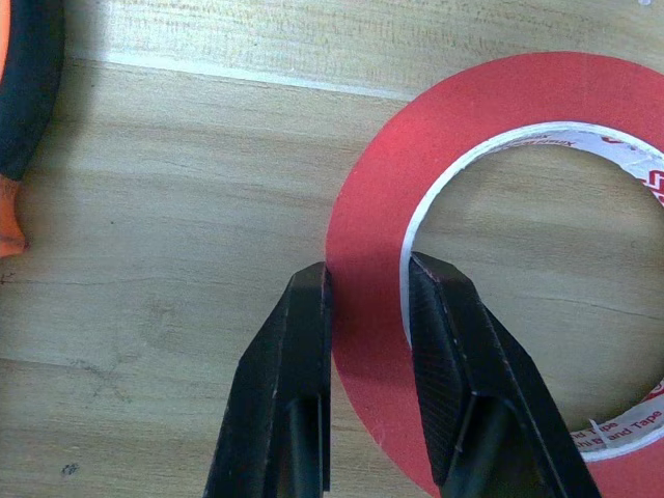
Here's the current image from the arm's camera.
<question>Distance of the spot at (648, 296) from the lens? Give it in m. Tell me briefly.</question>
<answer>It's roughly 0.112 m from the lens.</answer>
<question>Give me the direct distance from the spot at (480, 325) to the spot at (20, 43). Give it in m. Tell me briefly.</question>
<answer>Roughly 0.113 m.</answer>
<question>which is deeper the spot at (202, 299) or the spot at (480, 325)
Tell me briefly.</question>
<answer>The spot at (202, 299) is further.</answer>
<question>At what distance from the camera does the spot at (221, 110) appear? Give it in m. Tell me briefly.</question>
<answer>I'd say 0.107 m.</answer>
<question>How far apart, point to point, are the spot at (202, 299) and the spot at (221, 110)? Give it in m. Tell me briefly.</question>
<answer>The distance is about 0.050 m.</answer>
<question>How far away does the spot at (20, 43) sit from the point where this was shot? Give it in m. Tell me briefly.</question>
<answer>I'd estimate 0.090 m.</answer>
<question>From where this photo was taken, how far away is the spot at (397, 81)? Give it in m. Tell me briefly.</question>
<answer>I'd say 0.111 m.</answer>
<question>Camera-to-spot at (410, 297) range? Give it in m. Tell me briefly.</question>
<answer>0.093 m.</answer>
